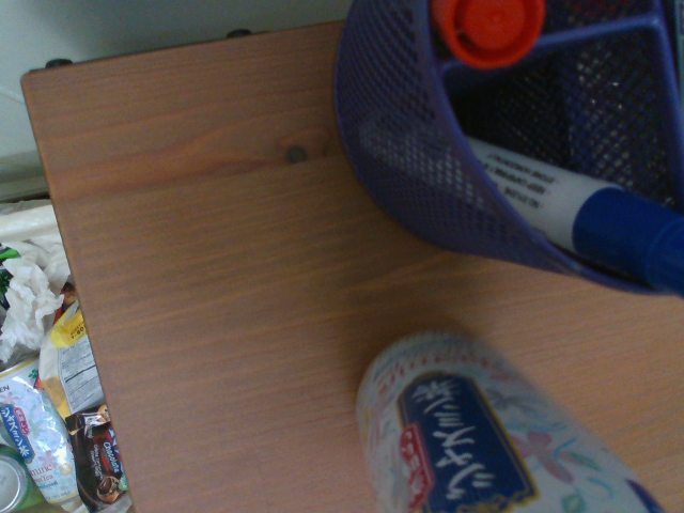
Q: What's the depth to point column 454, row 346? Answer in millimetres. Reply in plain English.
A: Looks like 194 millimeters.
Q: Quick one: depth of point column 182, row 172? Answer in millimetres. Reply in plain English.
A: Depth: 207 millimeters.
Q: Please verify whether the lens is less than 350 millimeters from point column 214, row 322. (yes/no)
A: Yes
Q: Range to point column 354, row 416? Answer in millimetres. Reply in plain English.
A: Depth: 224 millimeters.
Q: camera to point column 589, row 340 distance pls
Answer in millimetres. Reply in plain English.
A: Roughly 238 millimeters.
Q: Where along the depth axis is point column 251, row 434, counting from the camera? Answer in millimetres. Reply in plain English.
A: 218 millimeters, roughly.
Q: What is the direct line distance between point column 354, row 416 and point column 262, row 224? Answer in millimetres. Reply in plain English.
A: It comes to 73 millimeters.
